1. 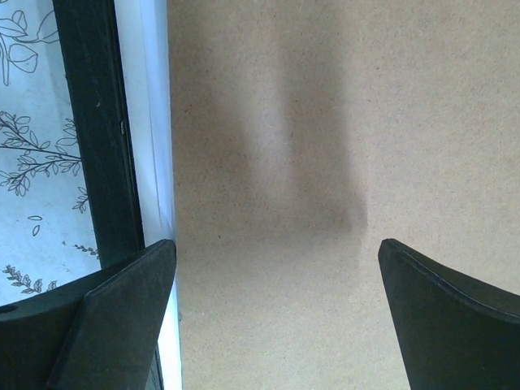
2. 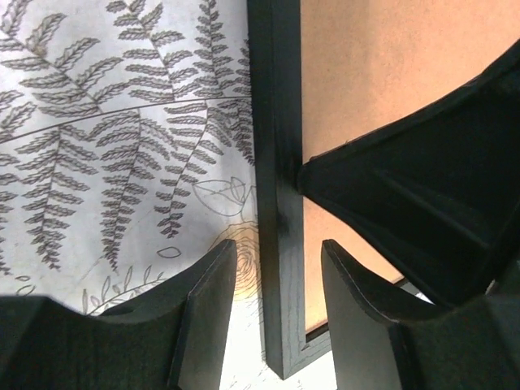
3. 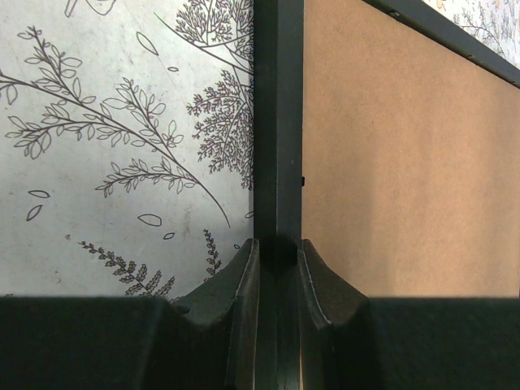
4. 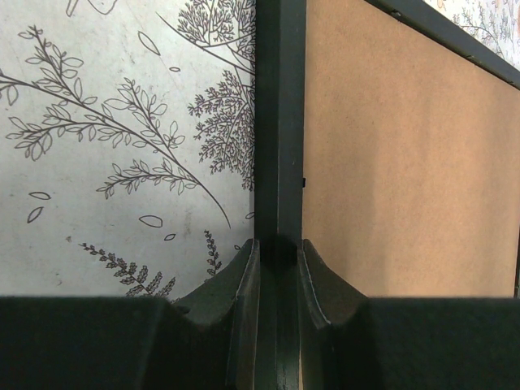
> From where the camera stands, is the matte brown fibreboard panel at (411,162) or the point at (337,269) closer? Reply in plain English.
Looking at the matte brown fibreboard panel at (411,162) and the point at (337,269), what sits nearer the lens is the point at (337,269).
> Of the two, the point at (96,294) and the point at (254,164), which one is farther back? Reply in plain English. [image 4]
Between the point at (96,294) and the point at (254,164), the object deeper in the scene is the point at (254,164).
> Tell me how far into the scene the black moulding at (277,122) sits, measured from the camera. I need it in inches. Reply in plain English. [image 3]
The distance between the lens and the black moulding at (277,122) is 5.7 inches.
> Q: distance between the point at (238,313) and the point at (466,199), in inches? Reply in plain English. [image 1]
Measured in 3D, the distance from the point at (238,313) to the point at (466,199) is 5.2 inches.
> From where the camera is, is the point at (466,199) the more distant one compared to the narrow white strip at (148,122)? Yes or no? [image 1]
Yes
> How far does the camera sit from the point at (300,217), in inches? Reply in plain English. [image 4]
The distance from the camera to the point at (300,217) is 6.1 inches.
